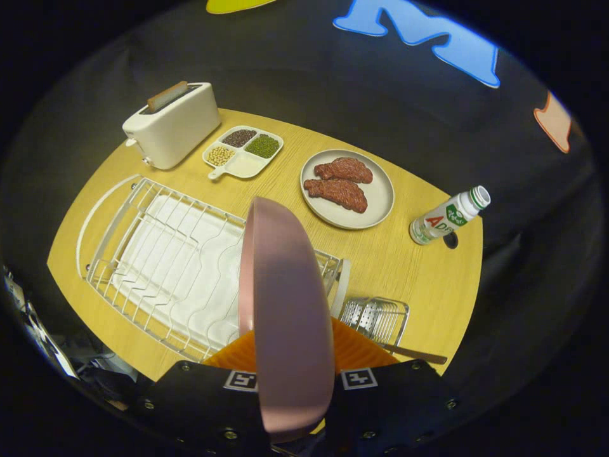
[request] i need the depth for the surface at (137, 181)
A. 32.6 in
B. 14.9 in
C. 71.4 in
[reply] B
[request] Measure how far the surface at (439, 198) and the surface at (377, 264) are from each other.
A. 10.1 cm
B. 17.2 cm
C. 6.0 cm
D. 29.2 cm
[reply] D
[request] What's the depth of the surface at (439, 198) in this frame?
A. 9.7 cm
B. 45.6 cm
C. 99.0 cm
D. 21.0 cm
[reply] B
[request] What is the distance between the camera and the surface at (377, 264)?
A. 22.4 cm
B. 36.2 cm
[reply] B
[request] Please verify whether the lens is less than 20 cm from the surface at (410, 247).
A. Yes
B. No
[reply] B
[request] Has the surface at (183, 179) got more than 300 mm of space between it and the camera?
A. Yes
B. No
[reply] A
